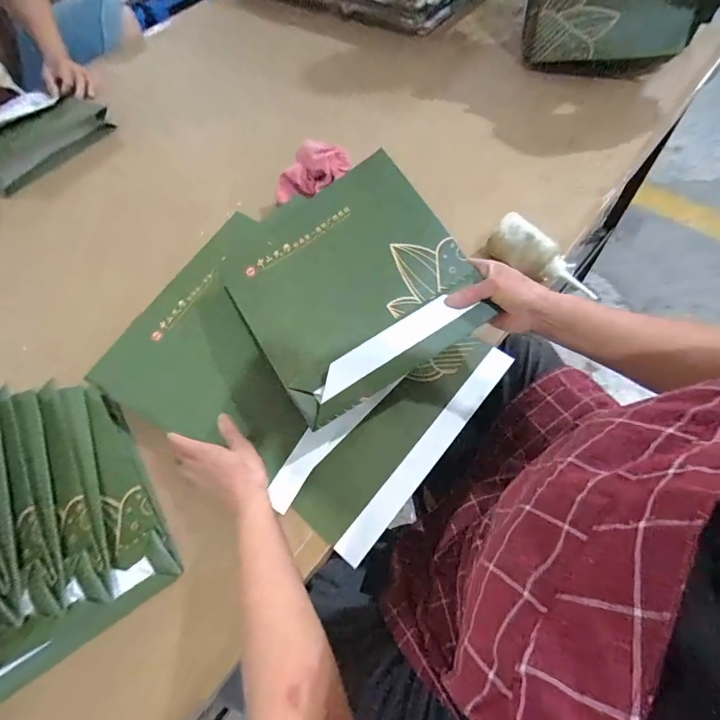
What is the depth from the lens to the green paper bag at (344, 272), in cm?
46.7
